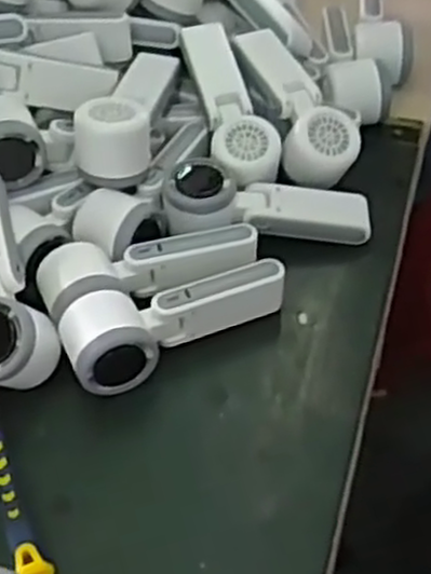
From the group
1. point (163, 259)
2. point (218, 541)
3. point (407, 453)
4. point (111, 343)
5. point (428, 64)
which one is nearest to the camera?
point (218, 541)

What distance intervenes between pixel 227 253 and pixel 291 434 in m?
0.164

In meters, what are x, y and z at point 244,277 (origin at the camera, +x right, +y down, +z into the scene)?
(0.022, -0.006, 0.608)

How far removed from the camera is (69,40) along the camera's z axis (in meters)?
0.715

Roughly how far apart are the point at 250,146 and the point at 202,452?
0.863 feet

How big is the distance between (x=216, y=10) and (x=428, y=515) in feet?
2.975

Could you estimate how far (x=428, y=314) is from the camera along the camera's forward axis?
4.256 feet

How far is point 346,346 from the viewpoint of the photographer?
0.591 m

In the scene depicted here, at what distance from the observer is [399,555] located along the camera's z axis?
1352 mm

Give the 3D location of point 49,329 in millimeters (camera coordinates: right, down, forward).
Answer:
(-116, 30, 567)

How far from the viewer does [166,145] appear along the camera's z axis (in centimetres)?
70.3

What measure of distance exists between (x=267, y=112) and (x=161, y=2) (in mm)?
155

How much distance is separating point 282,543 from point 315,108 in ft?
1.204

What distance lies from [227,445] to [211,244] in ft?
0.545

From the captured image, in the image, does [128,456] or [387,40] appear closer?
[128,456]

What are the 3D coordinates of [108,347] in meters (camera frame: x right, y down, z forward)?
(-0.072, 0.042, 0.549)

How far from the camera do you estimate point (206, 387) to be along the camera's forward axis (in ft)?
1.901

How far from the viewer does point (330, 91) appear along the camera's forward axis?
742 mm

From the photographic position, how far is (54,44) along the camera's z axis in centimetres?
71.6

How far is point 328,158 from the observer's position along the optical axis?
0.673 metres

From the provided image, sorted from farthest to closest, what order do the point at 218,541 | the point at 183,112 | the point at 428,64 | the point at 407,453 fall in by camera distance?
the point at 407,453, the point at 428,64, the point at 183,112, the point at 218,541

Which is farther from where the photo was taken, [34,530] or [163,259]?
[163,259]

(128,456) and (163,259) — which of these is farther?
(163,259)
